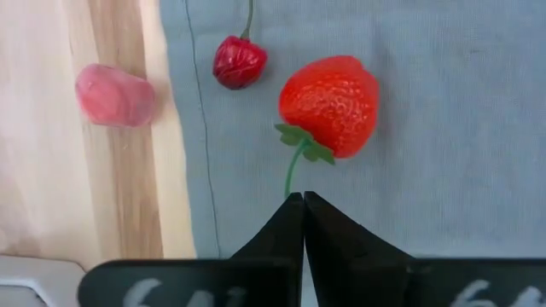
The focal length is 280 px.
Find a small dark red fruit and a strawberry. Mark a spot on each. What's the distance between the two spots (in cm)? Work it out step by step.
Small dark red fruit: pixel (239, 62), depth ≈ 11.0 cm
Strawberry: pixel (331, 103), depth ≈ 9.3 cm
Offset across the image ≈ 3.9 cm
Depth offset = 11.0 − 9.3 = 1.7 cm
Straight-line distance = √(offset across the image² + depth offset²) = √(3.9² + 1.7²) = 4.3 cm
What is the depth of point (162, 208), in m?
0.15
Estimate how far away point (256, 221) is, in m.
0.14
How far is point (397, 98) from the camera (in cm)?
11.8
